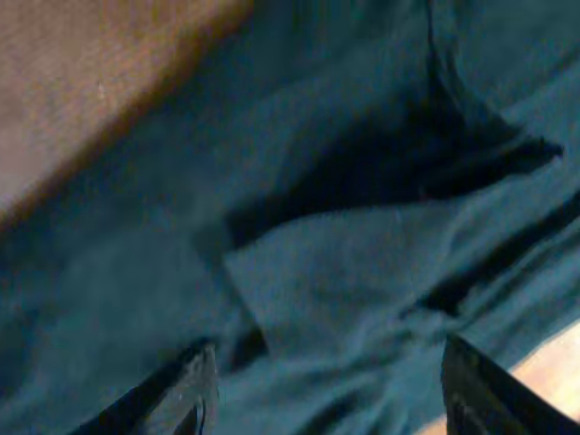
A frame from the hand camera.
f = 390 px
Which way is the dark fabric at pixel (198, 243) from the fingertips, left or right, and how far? Left by 4.2 centimetres
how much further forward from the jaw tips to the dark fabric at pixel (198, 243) Approximately 3.9 centimetres
